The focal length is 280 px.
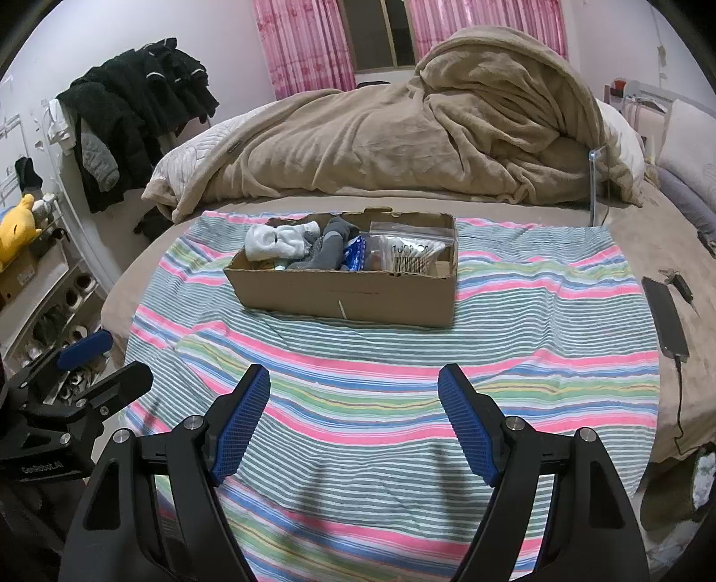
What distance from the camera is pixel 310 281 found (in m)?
0.268

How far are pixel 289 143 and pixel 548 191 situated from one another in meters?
0.607

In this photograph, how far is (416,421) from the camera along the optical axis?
0.198 metres

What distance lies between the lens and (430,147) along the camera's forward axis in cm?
49.1

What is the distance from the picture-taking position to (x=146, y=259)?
0.593 metres

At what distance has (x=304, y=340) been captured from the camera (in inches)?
11.57

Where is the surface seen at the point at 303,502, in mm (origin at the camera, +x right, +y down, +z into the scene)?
(-37, 152, 156)

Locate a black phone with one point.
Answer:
(665, 316)

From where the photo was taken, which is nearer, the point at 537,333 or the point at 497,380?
the point at 497,380

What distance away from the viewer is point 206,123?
1569 millimetres

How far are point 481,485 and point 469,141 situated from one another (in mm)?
566

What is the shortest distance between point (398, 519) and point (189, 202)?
834 millimetres

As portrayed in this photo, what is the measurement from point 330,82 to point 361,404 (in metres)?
3.035

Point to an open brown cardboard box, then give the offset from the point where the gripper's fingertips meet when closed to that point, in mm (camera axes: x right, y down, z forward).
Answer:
(345, 296), offset (-9, -34, 142)

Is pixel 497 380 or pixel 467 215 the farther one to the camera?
pixel 467 215

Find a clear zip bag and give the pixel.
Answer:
(412, 253)

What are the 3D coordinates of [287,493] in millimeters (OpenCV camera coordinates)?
(-49, 150, 163)

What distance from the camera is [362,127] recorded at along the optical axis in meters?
0.532

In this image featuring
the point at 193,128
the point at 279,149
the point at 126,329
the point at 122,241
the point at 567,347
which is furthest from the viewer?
the point at 193,128

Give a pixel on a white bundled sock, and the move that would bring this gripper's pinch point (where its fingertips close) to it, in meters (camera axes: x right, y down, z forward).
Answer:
[278,242], offset (-0.096, -0.101, 0.205)

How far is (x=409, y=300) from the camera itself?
0.251 m
